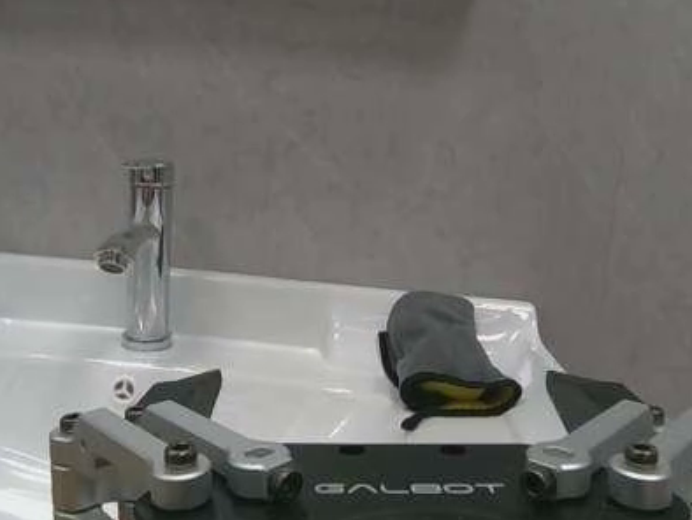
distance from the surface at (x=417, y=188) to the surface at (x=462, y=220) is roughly 6cm
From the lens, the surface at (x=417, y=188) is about 73cm away.
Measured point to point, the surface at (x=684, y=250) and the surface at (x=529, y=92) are 24cm apart.
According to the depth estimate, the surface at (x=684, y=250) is 73cm from the camera.
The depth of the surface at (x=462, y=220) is 73cm.
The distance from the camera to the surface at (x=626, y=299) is 75cm.
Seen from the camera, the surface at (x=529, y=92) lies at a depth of 71cm.
